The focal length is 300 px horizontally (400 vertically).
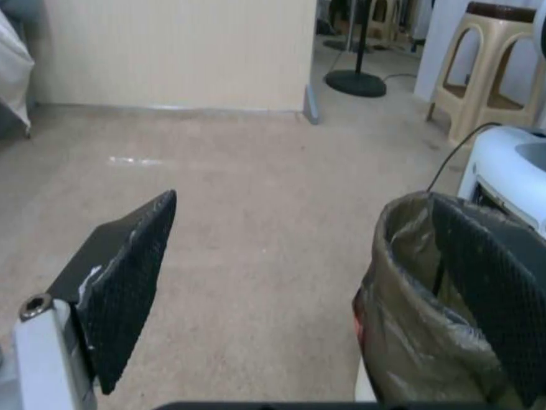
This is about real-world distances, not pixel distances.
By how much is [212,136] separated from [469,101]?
1.085 m

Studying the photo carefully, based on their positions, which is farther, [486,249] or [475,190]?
[475,190]

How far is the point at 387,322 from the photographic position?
1.179 ft

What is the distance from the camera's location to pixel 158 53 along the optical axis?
1.229m

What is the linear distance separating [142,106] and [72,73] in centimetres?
27.4

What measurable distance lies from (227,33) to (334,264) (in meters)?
0.896

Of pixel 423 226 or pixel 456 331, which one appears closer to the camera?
pixel 456 331

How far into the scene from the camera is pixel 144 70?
1.240 m

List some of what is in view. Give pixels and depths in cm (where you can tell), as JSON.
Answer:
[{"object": "beige stool", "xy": [498, 68]}, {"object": "trash can", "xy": [416, 311], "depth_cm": 31.1}]

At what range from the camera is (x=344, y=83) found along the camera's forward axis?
70.97 inches

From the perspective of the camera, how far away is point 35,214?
72.5 cm

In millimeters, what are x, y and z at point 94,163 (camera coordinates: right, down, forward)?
(-557, -97, 930)

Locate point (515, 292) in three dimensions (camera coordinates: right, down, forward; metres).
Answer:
(0.063, 0.017, 0.079)

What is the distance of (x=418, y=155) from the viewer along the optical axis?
1.247 meters

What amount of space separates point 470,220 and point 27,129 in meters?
1.260

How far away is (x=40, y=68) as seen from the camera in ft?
3.791

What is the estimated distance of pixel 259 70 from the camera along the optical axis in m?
1.340

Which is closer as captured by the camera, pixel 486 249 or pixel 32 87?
pixel 486 249
